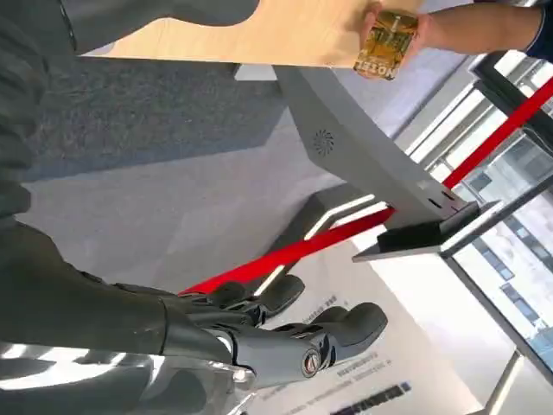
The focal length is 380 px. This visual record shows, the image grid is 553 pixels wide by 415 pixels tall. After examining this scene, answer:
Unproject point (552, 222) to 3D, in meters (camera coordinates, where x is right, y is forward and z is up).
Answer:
(2.561, 3.394, -0.141)

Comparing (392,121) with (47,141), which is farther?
(392,121)

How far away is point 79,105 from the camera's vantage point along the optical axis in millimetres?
1288

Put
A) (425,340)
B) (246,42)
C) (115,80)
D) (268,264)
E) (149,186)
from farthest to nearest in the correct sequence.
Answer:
(425,340), (149,186), (115,80), (268,264), (246,42)

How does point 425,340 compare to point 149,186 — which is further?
point 425,340

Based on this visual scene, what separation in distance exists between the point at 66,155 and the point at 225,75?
698mm

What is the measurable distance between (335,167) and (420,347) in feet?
7.389

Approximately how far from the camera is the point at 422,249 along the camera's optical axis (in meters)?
0.989

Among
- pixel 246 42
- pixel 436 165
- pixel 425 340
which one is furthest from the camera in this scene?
pixel 436 165

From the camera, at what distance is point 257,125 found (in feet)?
6.620

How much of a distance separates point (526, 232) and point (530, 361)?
46.61 inches

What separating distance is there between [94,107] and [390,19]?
116.5 cm

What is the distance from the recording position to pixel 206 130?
1.812 meters

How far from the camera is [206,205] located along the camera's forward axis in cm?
246.3

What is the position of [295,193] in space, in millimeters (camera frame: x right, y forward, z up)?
(160, 3206, 121)

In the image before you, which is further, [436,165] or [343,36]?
[436,165]

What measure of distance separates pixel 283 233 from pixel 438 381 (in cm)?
190.9

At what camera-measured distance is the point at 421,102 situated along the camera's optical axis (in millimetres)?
3128

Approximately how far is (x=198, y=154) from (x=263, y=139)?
0.417 metres

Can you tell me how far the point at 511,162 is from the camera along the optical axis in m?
3.424

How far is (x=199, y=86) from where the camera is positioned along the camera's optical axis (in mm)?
1539

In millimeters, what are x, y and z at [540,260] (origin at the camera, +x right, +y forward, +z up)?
(2529, 3506, -510)

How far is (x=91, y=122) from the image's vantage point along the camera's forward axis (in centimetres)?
137.6
